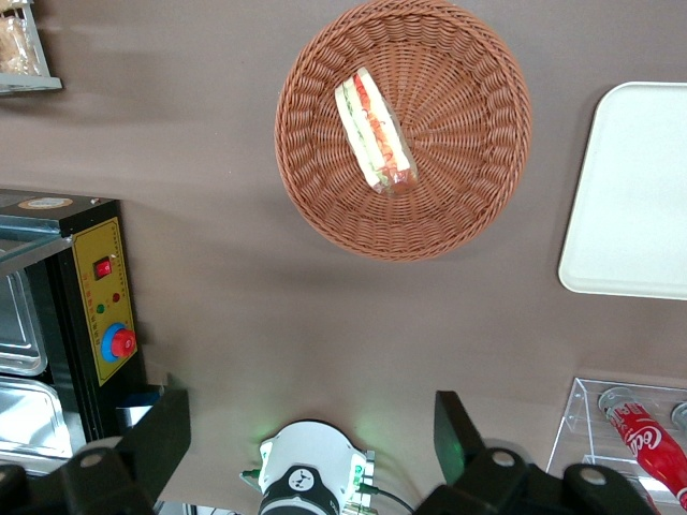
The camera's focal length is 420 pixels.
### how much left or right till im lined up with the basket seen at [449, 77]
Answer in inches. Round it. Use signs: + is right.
5

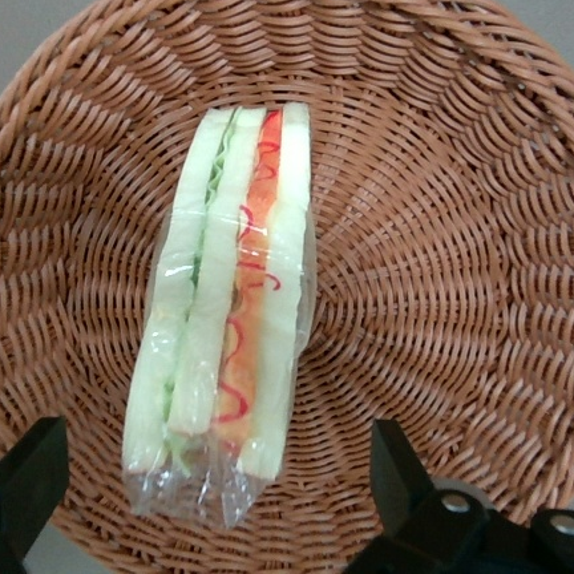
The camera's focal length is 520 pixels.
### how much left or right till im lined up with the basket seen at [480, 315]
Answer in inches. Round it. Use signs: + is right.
5

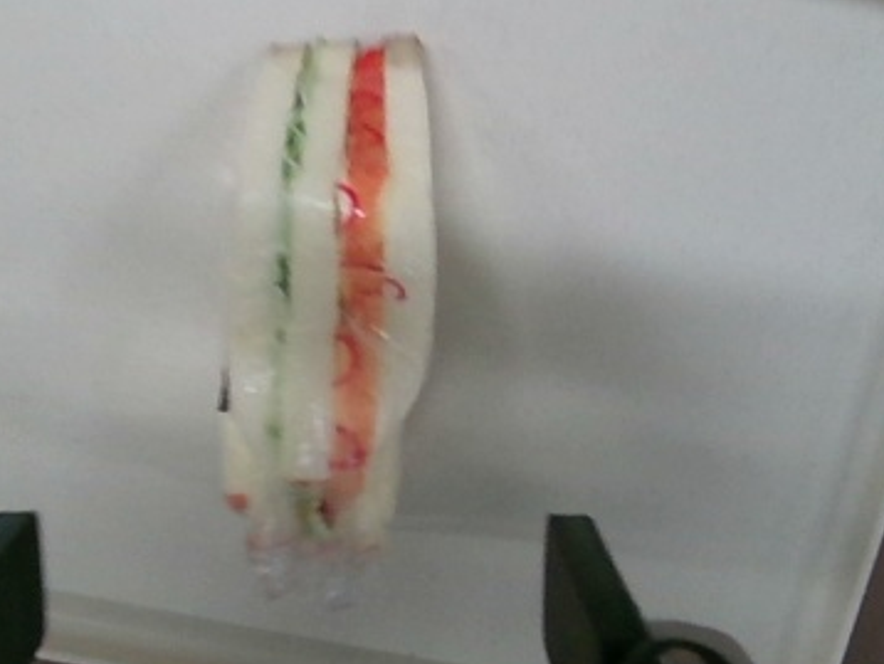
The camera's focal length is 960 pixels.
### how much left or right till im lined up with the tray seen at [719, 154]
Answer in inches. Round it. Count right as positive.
5

